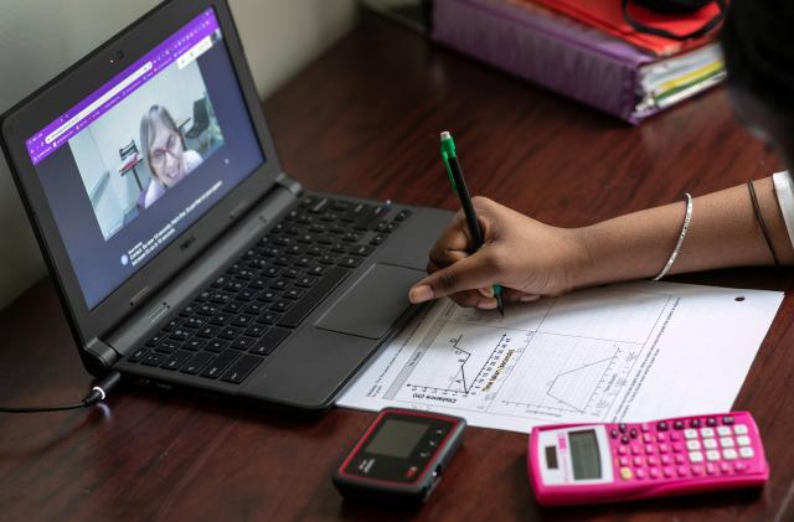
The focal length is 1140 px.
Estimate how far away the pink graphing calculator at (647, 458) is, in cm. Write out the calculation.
Endpoints: (528, 469), (765, 452)
True size ≈ 20.3 cm
Size in the image = √((765 − 528)² + (469 − 452)²) = 238 px
Depth = focal length × true size / size in the image = 1140 × 20.3 / 238 = 97.2 cm
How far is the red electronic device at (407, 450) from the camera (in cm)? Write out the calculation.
Endpoints: (333, 483), (465, 423)
True size ≈ 13.1 cm
Size in the image = √((465 − 333)² + (483 − 423)²) = 145 px
Depth = focal length × true size / size in the image = 1140 × 13.1 / 145 = 103.0 cm
